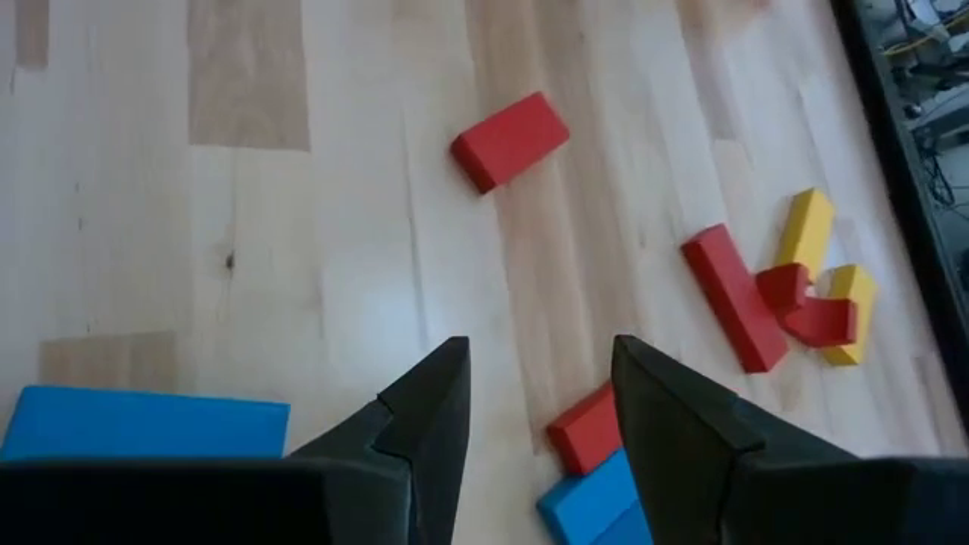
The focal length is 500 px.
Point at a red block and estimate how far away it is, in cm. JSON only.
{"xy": [517, 137], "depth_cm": 24.7}
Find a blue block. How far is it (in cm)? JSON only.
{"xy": [71, 423], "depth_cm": 14.5}
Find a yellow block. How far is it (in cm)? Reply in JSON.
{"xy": [806, 236], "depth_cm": 33.9}
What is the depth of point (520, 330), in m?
0.238
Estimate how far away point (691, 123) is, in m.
0.337
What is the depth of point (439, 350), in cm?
9.7
